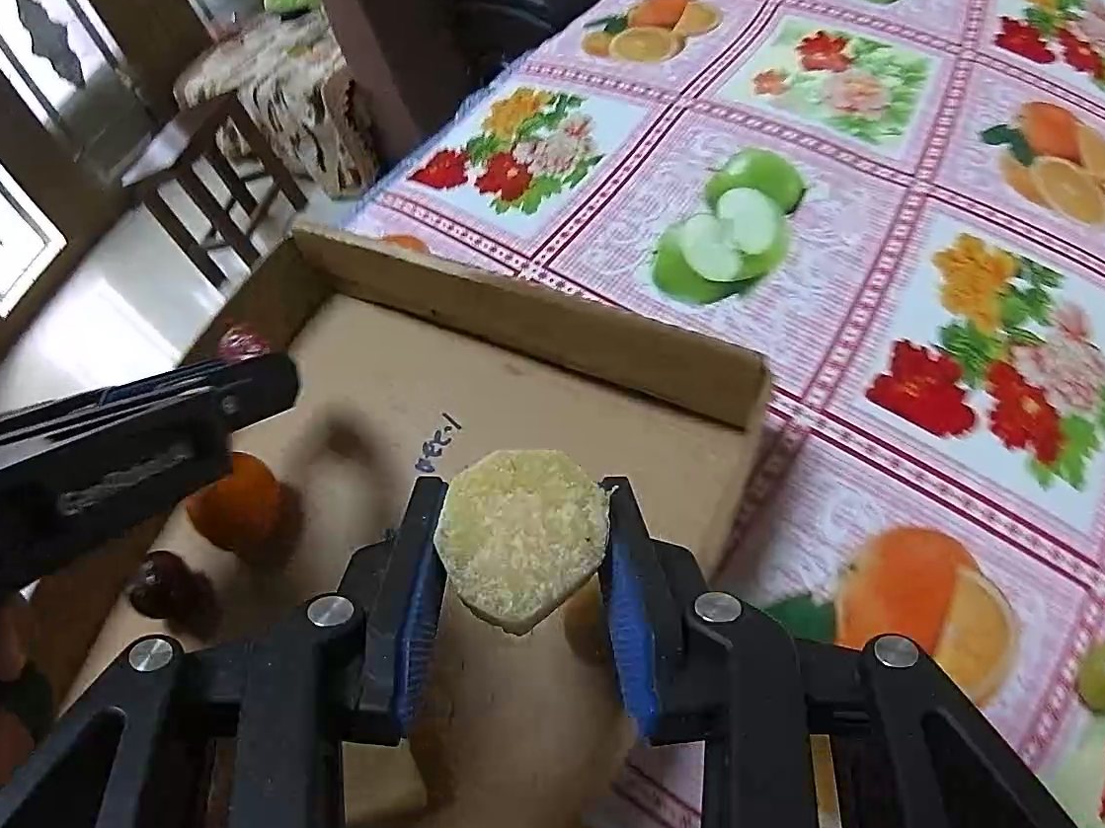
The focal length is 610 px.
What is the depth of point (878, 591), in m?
0.141
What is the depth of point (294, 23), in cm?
194.6
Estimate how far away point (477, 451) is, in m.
0.202
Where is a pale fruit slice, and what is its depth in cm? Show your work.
Pixel: (521, 540)
Endpoints: (450, 588), (588, 472)
Size in the image = sqrt((588 - 450)^2 + (588 - 472)^2) = 180 px
True size: about 3.2 cm
Distance = focal length * true size / size in the image = 610 * 3.2 / 180 = 10.8 cm
